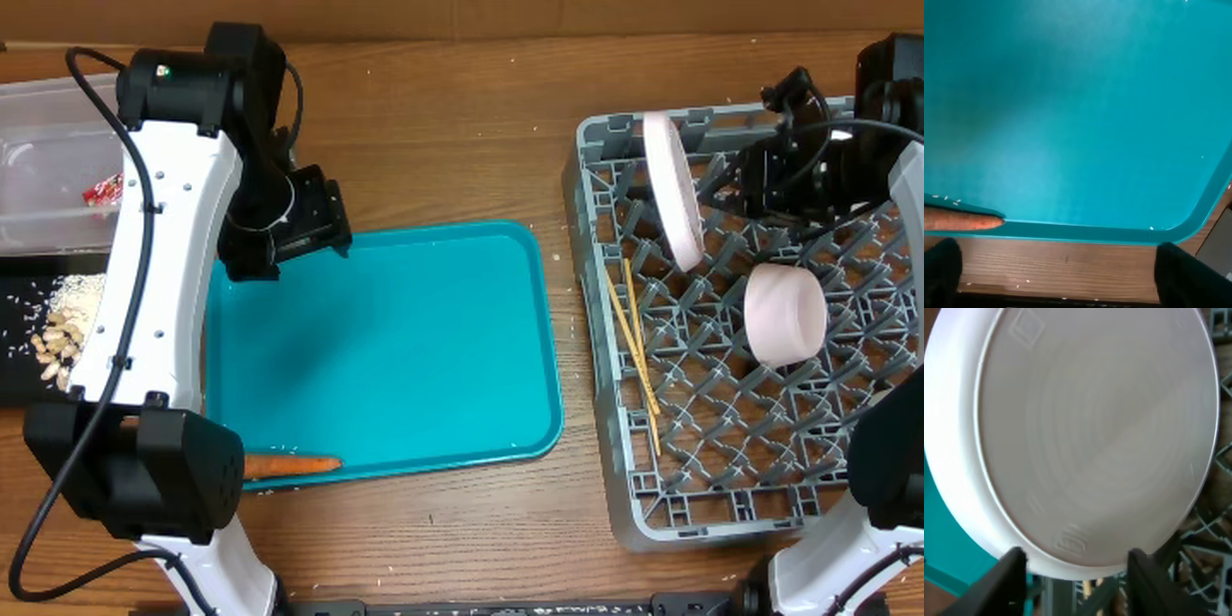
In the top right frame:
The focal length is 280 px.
Does the TCP fall short of the teal tray at (1067,102) after 0.5 m along its heading?
A) No B) Yes
Answer:
A)
Where does the teal tray at (1067,102) sit laterally compared with the fingertips?
Answer:
Right 0.008 m.
Gripper needs to go left or right to reach the orange carrot at (938,220)?
A) left B) right
Answer:
A)
How far must I push the gripper forward so the fingertips line up with the orange carrot at (938,220)?
A) 0.100 m B) 0.168 m
Answer:
B)
